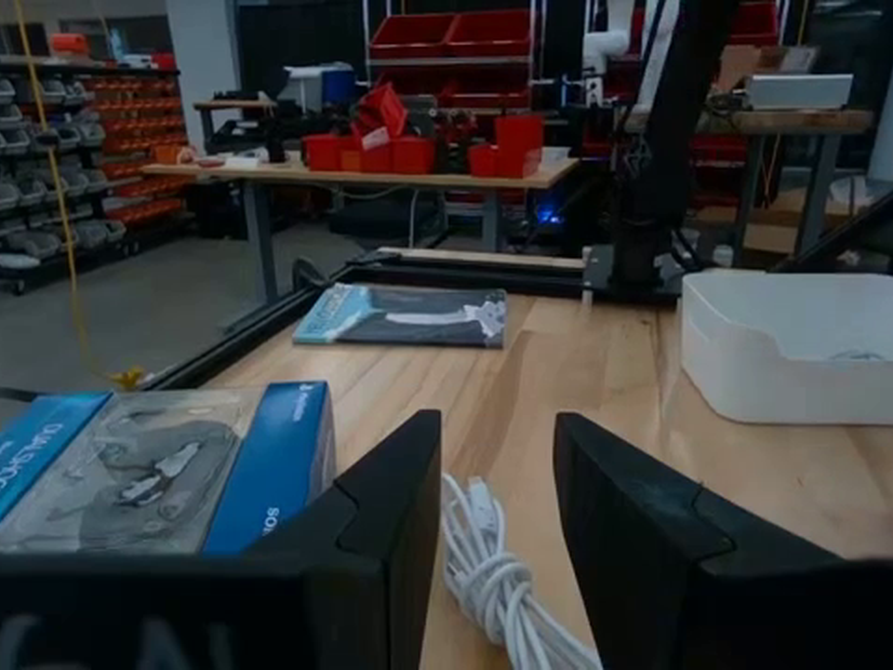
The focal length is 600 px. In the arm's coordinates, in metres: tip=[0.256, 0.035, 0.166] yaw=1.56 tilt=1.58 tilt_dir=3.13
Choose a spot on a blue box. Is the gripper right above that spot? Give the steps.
Blue box: pixel (97, 464)
Where the gripper would land: below the picture
Gap right in the picture ≈ -0.193 m
Gap up in the picture ≈ 0.175 m
Picture right, in the arm's axes = (cos(yaw), sin(yaw)) = (cos(1.56), sin(1.56)) = (0.011, 1.000)
Picture up, in the arm's axes = (-sin(yaw), cos(yaw)) = (-1.000, 0.011)
Move = gap right * picture right + gap up * picture up = -0.193 * (0.011, 1.000) + 0.175 * (-1.000, 0.011) = (-0.177, -0.191) m
Target = tip + move = (0.256, 0.035) + (-0.177, -0.191) = (0.079, -0.156) m
Length of the move = sqrt((-0.177)^2 + (-0.191)^2) = 0.260 m
Lined up (within 0.02 m)? 0.260 >= 0.02, so no
